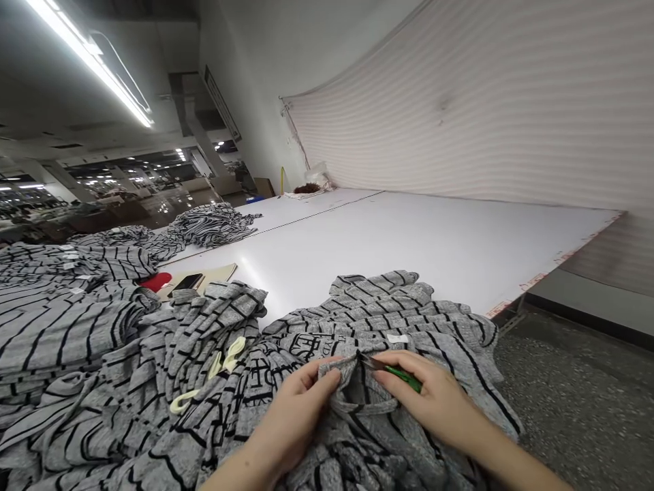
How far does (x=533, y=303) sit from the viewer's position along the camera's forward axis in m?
1.437

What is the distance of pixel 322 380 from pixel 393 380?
82mm

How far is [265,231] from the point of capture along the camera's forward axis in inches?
57.64

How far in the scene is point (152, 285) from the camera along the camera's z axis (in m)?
1.007

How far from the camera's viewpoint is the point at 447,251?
1326 mm

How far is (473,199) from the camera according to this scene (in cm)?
116.9

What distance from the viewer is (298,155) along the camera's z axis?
2.364 metres

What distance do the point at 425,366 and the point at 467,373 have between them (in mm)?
142

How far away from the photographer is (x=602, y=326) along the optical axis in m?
1.247

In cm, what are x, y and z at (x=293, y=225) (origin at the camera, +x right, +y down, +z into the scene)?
(-24.4, -18.9, 150.4)

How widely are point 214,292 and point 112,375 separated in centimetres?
19.2

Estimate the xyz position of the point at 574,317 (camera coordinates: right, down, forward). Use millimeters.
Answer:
(1512, 581, 1318)

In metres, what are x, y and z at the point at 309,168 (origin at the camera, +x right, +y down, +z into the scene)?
(-0.197, -1.142, 2.368)

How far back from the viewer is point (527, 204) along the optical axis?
42.21 inches

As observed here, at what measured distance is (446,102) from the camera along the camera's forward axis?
3.313 feet
